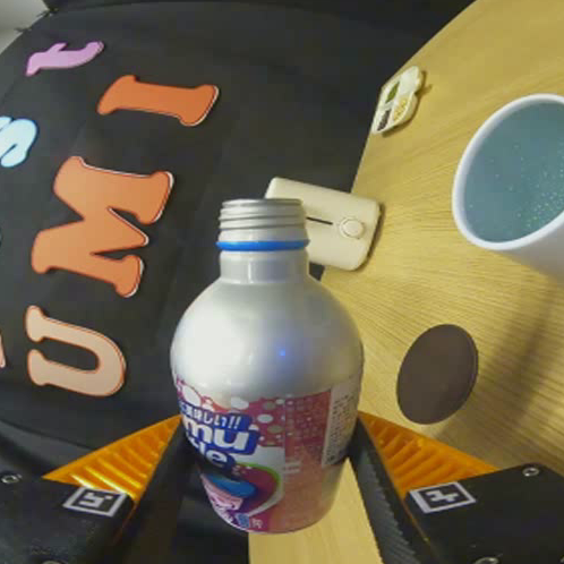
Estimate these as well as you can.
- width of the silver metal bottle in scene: 6.0 centimeters.
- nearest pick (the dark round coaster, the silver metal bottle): The silver metal bottle.
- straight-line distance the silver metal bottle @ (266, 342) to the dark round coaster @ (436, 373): 23.6 centimeters.
